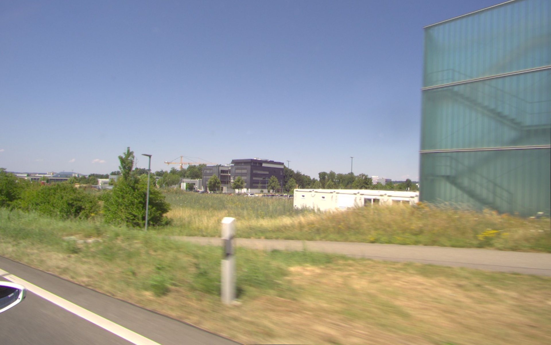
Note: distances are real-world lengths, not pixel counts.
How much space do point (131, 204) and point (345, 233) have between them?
15361 millimetres

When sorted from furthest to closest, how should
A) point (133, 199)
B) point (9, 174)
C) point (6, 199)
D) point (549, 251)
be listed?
point (9, 174) > point (6, 199) > point (133, 199) > point (549, 251)

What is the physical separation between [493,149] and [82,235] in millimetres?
17421

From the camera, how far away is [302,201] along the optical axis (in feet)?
119

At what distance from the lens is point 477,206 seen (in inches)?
558

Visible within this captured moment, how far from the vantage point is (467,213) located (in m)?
14.3

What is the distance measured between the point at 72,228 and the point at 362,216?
42.5ft

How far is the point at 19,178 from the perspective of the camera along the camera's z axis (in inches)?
1283

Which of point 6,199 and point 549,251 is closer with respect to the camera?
point 549,251

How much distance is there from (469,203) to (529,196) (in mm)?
2279

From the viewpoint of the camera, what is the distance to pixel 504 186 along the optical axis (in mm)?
13531

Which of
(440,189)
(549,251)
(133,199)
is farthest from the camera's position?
(133,199)

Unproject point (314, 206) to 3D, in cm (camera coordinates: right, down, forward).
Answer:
(480, 344, 3505)

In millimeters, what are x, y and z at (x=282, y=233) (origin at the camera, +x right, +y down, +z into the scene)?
(336, 2846, 15131)

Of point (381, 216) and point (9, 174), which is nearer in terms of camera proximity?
point (381, 216)

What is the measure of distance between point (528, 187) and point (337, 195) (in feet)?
67.5

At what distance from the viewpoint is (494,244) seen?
950cm

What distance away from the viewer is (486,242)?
9.75 metres

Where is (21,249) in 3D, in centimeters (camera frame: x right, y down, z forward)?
(-547, 147, 607)

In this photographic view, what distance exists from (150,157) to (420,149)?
16945 millimetres

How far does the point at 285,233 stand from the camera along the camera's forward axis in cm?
1501

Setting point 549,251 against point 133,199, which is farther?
point 133,199

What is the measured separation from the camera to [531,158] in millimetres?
12901
